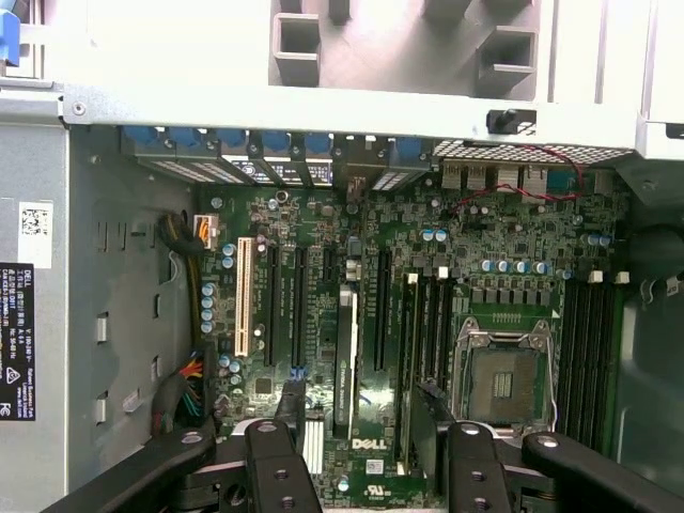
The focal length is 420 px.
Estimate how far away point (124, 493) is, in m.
0.075
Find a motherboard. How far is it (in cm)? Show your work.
Location: (378, 294)
Edge pixels: (216, 347), (566, 327)
Span in pixels = √((566 - 216)² + (347 - 327)²) = 351 px
Actual span ≈ 26.6 cm
Distance from the camera = focal length · actual span / span in pixels = 420 · 26.6 / 351 = 31.8 cm
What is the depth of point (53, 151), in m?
0.164
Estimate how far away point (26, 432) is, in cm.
17.0
